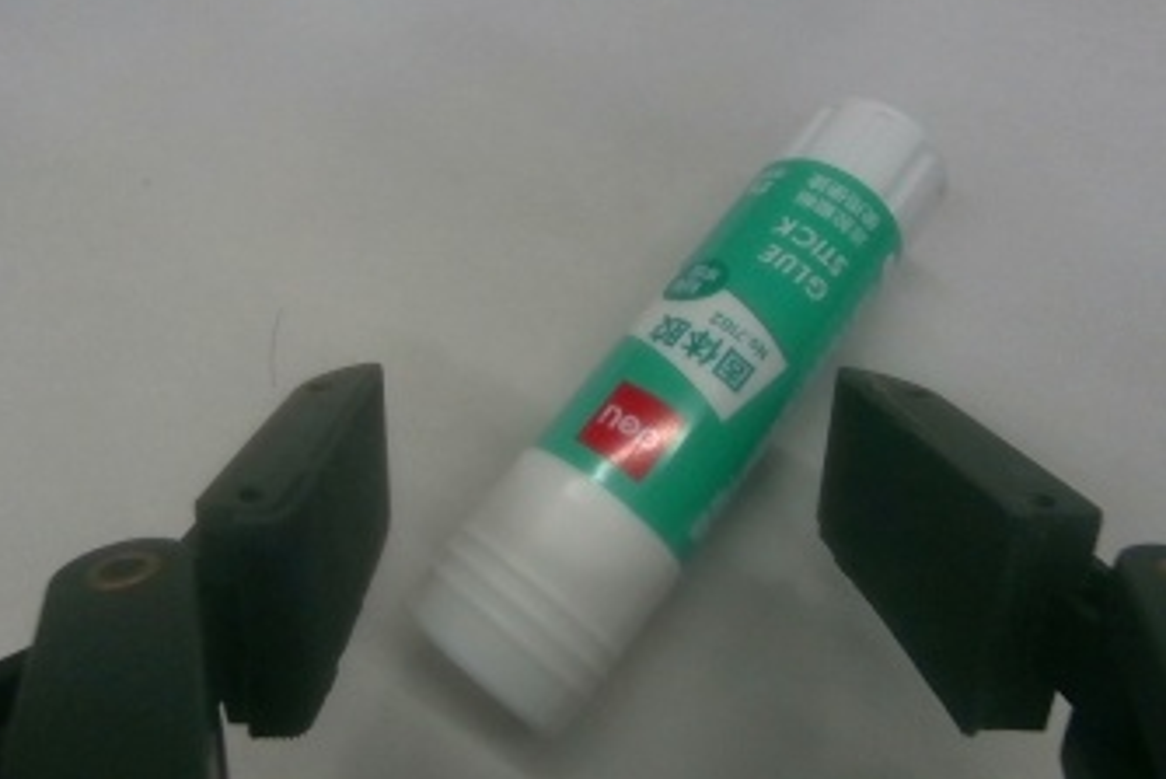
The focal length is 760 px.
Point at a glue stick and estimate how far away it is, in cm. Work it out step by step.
Pixel: (560, 564)
Endpoints: (617, 346), (758, 450)
Size in the image = √((758 − 617)² + (450 − 346)²) = 175 px
Real size ≈ 2.2 cm
Depth = focal length × real size / size in the image = 760 × 2.2 / 175 = 9.6 cm
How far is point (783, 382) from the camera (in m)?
0.10
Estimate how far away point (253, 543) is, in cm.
6.2
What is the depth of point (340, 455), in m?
0.08
